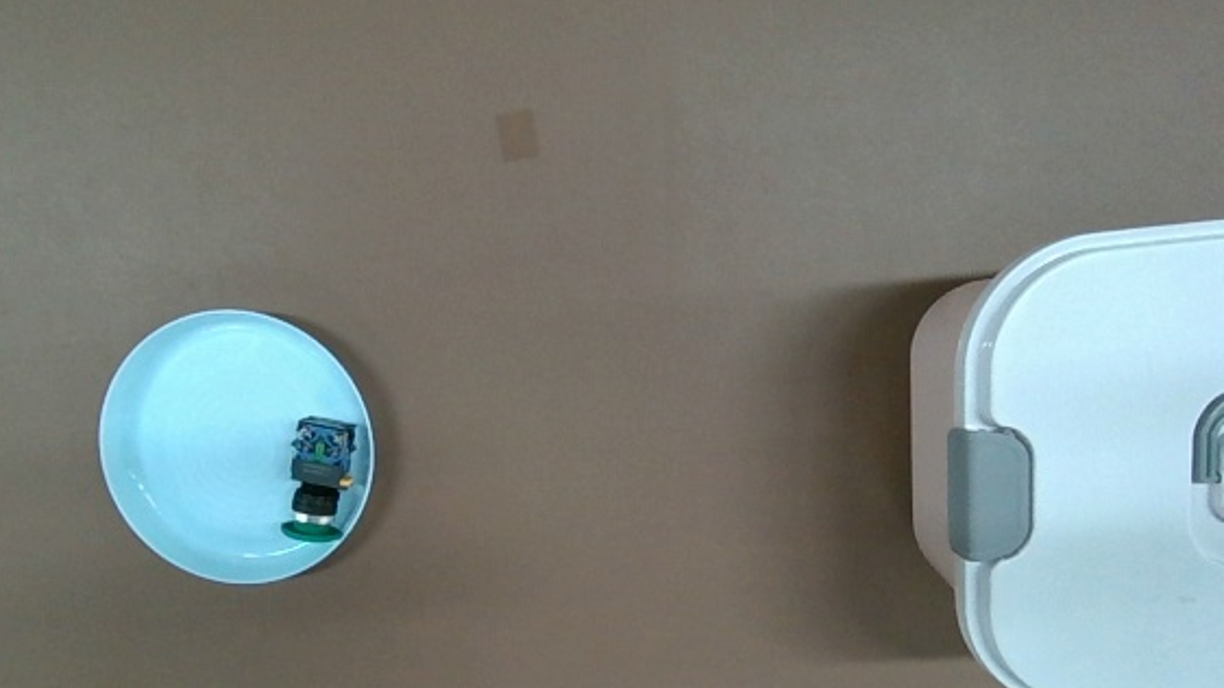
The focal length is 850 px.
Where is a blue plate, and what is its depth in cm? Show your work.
Location: (210, 397)
Endpoints: (143, 539), (330, 353)
Span in pixels = √((330 − 143)² + (539 − 353)²) = 264 px
Physical span ≈ 18.7 cm
Depth = focal length × physical span ÷ span in pixels = 850 × 18.7 ÷ 264 = 60.2 cm
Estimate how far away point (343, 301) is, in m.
0.562
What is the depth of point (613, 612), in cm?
58.5
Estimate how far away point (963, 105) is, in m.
0.523
